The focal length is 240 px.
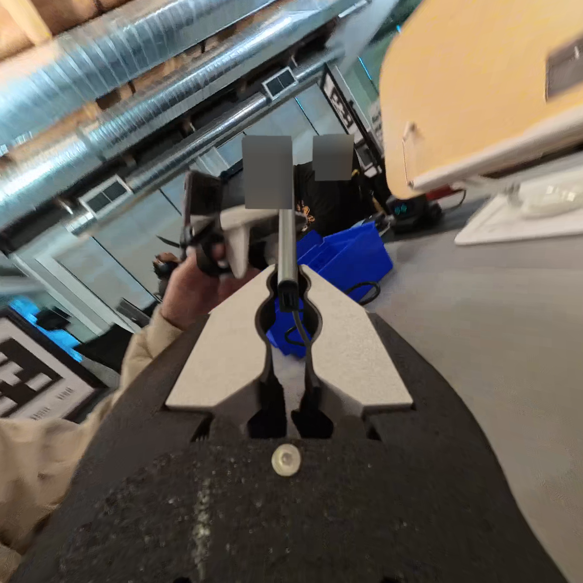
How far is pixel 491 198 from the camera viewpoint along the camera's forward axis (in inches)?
18.22

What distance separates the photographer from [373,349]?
79 mm

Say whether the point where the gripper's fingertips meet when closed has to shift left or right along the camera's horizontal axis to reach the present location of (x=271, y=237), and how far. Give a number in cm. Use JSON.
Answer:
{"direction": "left", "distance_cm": 2.1}

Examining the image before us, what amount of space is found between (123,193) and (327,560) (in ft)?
16.558

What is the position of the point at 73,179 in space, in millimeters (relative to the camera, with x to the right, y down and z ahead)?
(-2591, -1332, 2905)

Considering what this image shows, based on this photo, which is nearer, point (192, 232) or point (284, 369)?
point (192, 232)

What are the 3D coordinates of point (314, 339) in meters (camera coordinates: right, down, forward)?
(0.008, 0.016, 0.085)

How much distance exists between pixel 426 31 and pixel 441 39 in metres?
0.032

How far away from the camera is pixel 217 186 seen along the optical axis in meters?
0.305

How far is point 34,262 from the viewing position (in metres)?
4.115

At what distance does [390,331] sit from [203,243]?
0.648 ft

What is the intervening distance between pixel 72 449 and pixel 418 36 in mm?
718

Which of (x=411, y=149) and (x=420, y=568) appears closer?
(x=420, y=568)

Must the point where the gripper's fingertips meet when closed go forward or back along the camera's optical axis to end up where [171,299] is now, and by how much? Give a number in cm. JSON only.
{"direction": "forward", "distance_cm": 11.9}

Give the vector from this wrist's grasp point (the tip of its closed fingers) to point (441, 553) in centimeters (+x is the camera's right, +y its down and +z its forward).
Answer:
(2.4, 5.6, -11.4)

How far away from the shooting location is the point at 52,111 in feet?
7.148

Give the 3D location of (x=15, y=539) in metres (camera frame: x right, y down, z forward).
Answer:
(-0.275, 0.248, 0.244)

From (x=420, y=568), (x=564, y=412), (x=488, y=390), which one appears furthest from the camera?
(x=488, y=390)

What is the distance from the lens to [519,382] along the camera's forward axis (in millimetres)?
195

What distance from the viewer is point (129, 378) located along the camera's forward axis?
29.8cm

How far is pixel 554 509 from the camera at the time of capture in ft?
0.446

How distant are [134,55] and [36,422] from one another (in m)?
3.257

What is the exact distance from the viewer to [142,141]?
4233 mm

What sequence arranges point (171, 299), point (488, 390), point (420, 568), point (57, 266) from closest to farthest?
1. point (420, 568)
2. point (488, 390)
3. point (171, 299)
4. point (57, 266)

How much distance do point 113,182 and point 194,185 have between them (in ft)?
15.731

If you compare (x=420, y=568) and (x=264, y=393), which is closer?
(x=420, y=568)

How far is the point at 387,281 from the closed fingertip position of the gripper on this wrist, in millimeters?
362
